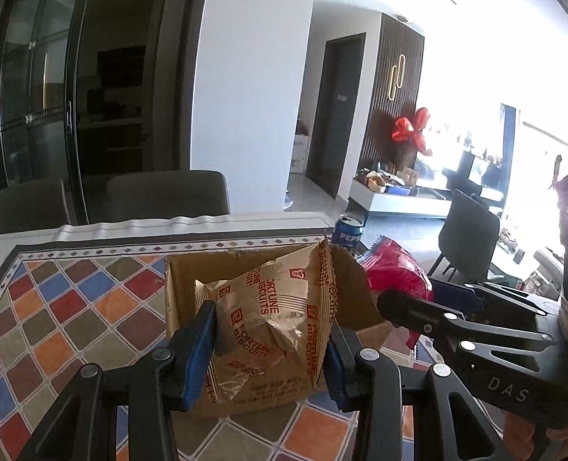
Query: In this photo, does the open cardboard box at pixel [181, 292] lie less than 60 cm from the point the shot was taken from?
Result: Yep.
Query: What's the range from the camera to the spot at pixel [261, 103]? I need it in cm.
Result: 125.1 cm.
Query: Which has more distance from the camera: the spot at pixel [453, 172] or the spot at pixel [288, 53]?
Result: The spot at pixel [453, 172].
Query: Tell me the distance from the viewpoint to the spot at pixel [230, 131]. I need it in cm.
Result: 126.9 cm.
Query: From the open cardboard box at pixel [181, 292], how far is the spot at pixel [317, 370]? I need it in cm.
Result: 25.1 cm.
Query: Depth reading at the spot at pixel [317, 370]? I need it in cm.
Result: 8.4 cm.
Query: Guess how far the spot at pixel [274, 311] is from the lens. I need it in cm.
Result: 9.0 cm.
Query: How much distance lies between the spot at pixel [288, 53] and the spot at pixel [230, 131], point to point? I need it in cm.
Result: 56.0 cm.
